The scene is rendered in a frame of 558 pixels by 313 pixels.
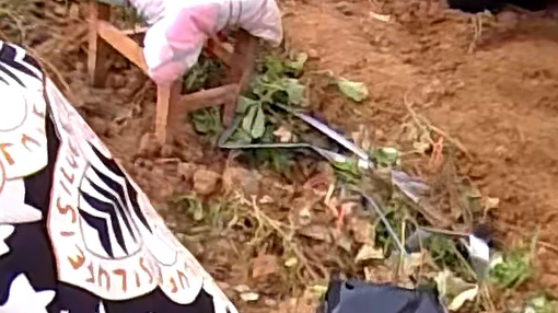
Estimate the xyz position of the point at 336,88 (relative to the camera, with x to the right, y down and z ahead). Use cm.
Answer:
(10.7, -12.9, 128.9)

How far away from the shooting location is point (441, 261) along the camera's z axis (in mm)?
1040

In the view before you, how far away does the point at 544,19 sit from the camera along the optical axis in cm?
154.6

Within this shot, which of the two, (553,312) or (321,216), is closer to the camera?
(553,312)

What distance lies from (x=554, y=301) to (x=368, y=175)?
331mm

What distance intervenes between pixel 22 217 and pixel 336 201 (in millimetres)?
983

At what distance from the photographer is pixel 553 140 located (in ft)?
4.012

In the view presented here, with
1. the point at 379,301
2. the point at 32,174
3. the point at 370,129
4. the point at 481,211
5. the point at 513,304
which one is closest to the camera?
the point at 32,174

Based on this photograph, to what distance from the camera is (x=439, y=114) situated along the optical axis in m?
1.230

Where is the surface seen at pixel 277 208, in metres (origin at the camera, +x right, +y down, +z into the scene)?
(-0.003, 0.085, 1.102)

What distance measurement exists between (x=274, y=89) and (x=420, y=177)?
316 mm

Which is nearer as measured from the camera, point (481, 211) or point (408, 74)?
point (481, 211)

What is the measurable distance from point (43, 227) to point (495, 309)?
0.913 metres

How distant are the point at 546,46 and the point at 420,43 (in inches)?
10.21

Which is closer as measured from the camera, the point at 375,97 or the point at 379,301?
the point at 379,301

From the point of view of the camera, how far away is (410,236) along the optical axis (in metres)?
1.068

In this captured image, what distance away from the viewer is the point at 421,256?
3.429ft

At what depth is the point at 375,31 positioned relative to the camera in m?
1.499

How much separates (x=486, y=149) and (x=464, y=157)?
0.258 feet

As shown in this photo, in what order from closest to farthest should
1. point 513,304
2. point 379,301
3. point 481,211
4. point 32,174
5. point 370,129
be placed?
point 32,174, point 379,301, point 513,304, point 481,211, point 370,129

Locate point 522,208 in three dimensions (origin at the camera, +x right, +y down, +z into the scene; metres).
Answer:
(0.376, 0.081, 1.078)

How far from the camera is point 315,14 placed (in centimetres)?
151.0

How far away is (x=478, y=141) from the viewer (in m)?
1.191
